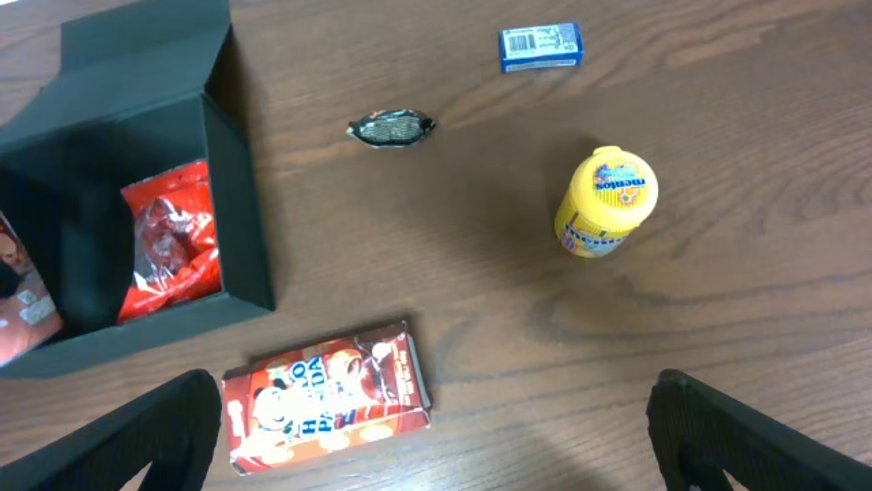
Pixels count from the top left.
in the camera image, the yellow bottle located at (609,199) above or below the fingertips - above
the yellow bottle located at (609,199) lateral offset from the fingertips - 11.6 centimeters to the right
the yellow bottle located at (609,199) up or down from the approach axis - down
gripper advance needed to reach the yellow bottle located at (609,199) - 20.7 centimeters
